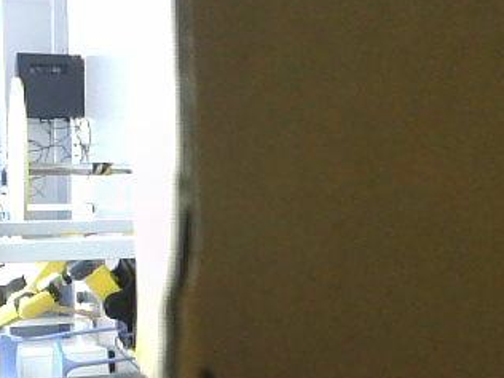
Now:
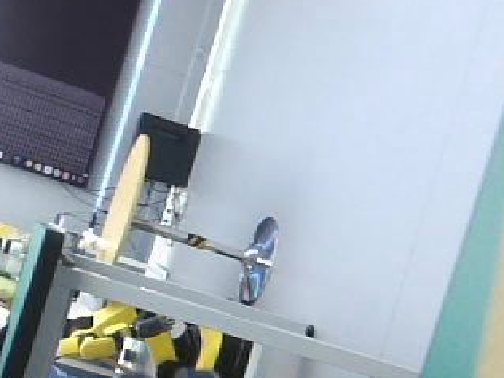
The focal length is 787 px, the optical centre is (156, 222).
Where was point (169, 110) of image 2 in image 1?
[45, 43]
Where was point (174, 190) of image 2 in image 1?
[74, 122]
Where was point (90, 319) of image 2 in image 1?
[22, 279]
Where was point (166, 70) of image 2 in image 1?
[27, 5]
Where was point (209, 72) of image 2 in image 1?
out of view
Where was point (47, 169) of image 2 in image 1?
out of view
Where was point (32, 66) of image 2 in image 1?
out of view
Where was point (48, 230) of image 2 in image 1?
out of view
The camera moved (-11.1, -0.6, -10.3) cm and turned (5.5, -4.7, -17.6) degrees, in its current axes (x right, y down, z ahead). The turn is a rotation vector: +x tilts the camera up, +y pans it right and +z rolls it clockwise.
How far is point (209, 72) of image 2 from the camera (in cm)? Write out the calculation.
Same point in image 1: out of view, so can't triangulate
Depth ≈ 643.5 cm
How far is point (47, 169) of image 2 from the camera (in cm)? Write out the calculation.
Same point in image 1: out of view, so can't triangulate
Depth ≈ 648.2 cm
